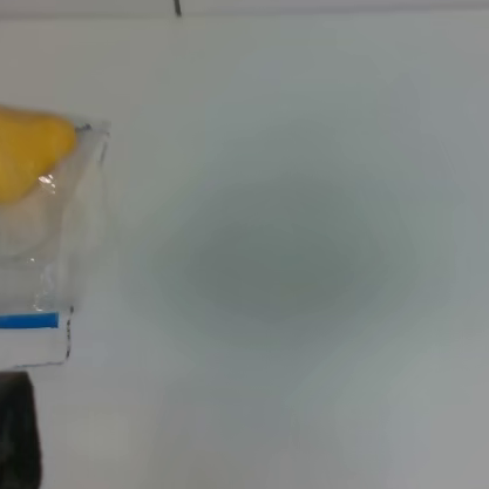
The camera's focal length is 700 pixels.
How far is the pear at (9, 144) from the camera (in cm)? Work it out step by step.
Actual span ≈ 6.8 cm
Opposite edges: (1, 203), (15, 108)
Span in the image = √((15 − 1)² + (203 − 108)²) = 96 px
Depth = focal length × actual span ÷ span in the image = 700 × 6.8 ÷ 96 = 49.6 cm
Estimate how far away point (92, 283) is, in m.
0.50
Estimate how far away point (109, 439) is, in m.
0.43
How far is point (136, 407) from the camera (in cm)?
43.8
